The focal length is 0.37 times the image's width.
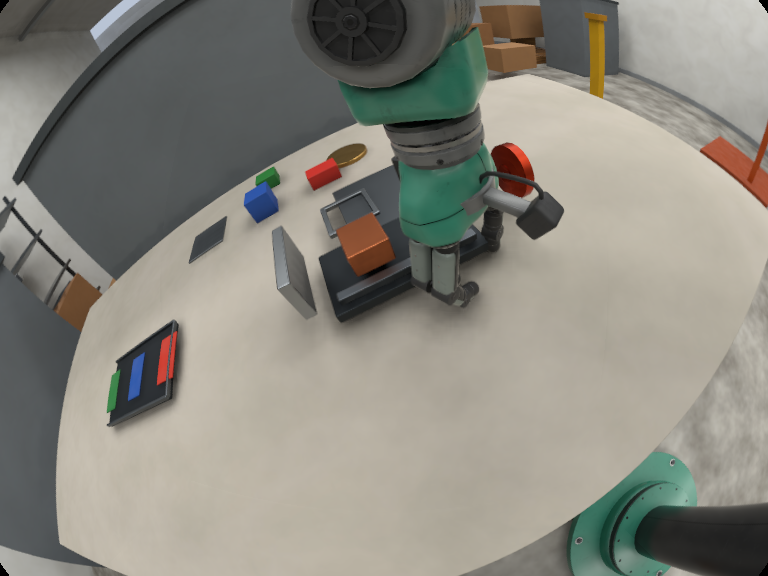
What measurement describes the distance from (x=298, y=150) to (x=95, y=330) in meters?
0.833

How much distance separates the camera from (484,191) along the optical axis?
16.5 cm

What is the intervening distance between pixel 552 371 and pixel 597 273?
126 millimetres

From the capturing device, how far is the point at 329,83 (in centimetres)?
62.9

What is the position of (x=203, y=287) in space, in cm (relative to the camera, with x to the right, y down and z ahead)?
(-32.0, -0.1, 43.5)

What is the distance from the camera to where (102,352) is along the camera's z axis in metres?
0.457

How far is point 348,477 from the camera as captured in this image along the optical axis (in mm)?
206

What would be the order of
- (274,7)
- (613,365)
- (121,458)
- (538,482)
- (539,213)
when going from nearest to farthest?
(539,213) < (538,482) < (613,365) < (121,458) < (274,7)

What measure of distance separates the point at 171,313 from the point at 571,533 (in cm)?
121.8

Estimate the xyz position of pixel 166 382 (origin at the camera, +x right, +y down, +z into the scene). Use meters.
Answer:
(-0.309, 0.134, 0.307)

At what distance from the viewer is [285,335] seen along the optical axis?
31.8cm

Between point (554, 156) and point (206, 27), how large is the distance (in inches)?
32.81

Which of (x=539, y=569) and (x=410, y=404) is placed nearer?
(x=410, y=404)

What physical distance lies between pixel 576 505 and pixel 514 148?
1.118ft

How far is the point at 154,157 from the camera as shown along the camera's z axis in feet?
1.847

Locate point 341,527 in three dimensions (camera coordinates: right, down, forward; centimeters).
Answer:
(-3.6, 20.2, 17.9)

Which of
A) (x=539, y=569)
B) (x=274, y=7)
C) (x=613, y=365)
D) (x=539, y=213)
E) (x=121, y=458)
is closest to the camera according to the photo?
(x=539, y=213)

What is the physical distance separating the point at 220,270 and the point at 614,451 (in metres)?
0.584

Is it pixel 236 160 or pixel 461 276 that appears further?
pixel 236 160

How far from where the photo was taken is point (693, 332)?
16.6 cm

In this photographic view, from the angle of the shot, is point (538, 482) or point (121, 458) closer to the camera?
point (538, 482)

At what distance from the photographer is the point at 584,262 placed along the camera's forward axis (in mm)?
258

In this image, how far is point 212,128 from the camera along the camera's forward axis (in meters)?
0.593
